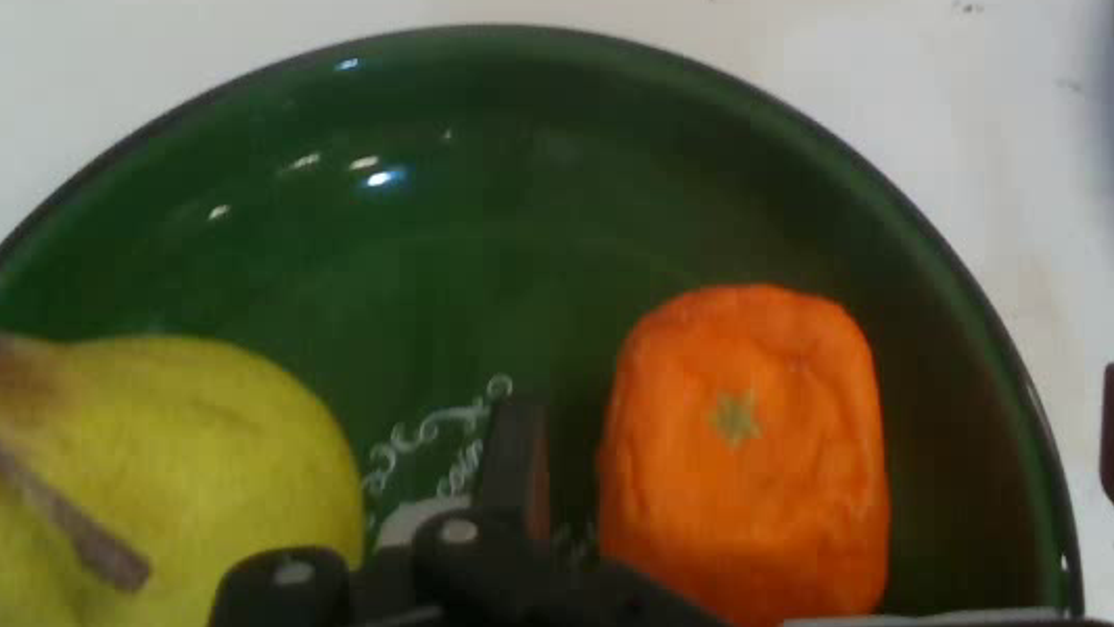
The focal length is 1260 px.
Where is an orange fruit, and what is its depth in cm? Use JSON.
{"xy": [747, 450], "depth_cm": 21.4}
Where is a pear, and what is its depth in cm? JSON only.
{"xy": [113, 511], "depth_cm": 18.3}
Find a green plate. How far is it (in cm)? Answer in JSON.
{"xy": [477, 184], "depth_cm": 28.9}
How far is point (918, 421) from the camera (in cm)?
25.2
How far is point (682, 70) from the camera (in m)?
0.279
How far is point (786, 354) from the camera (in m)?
0.221
